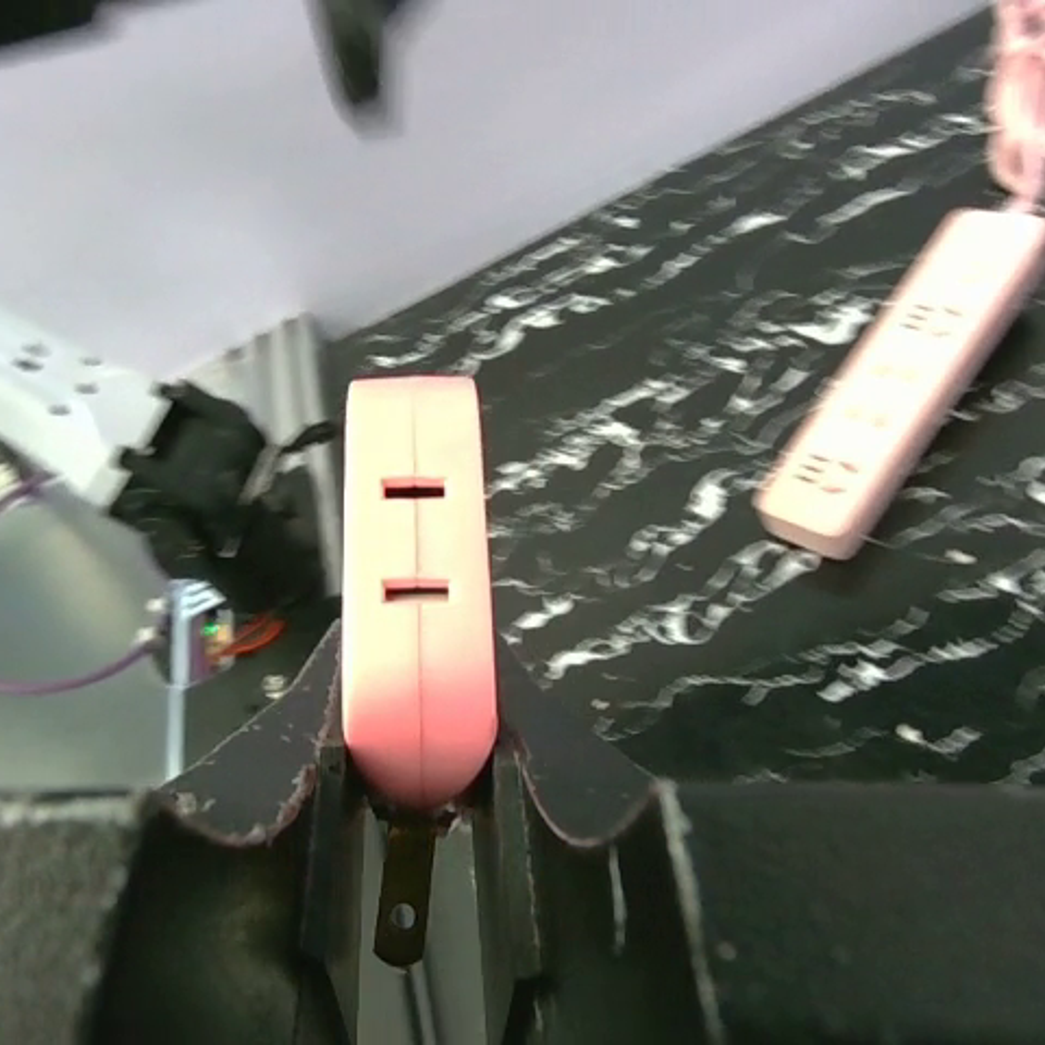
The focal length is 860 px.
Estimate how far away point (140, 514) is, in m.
0.443
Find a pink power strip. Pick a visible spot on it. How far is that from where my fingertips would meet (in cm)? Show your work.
Where the fingertips would meet: pixel (420, 643), depth ≈ 14.9 cm
Pink power strip: pixel (419, 706), depth ≈ 8.9 cm
Forward = object depth - fingertip depth = 8.9 - 14.9 = -6.0 cm
Right of the fingertips ≈ 0.1 cm
Down from the fingertips ≈ -0.1 cm
Straight-line distance = √(forward² + right² + down²) = √((-6.0)² + 0.1² + (-0.1)²) = 6.0 cm
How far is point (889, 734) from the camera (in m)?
0.349
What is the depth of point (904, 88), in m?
0.597
